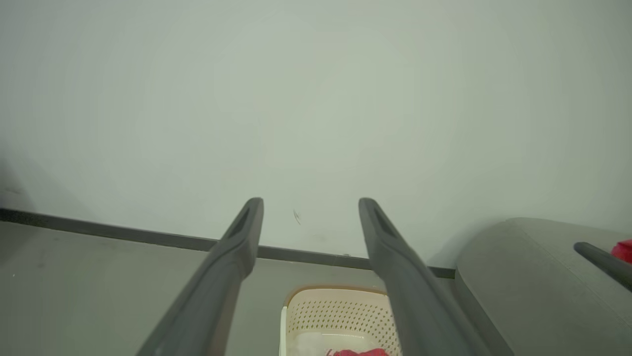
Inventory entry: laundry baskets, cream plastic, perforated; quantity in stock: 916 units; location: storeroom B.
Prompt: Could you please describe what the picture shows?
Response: Two grey gripper fingers extend into a view of a plain pale wall with a dark baseboard, below which a light-coloured basket holding something red stands on a grey floor beside a rounded grey object.

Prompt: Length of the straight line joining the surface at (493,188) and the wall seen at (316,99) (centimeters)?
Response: 55.6 centimetres.

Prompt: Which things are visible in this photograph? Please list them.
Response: Gripper fingers, wall, floor, baseboard, perforated basket, grey rounded furniture, red items

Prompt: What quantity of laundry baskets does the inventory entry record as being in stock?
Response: 916 units

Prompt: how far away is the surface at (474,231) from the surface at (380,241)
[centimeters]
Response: 83.5 centimetres.

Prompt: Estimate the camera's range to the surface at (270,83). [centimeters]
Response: 49.5 centimetres.

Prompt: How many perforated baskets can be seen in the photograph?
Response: One

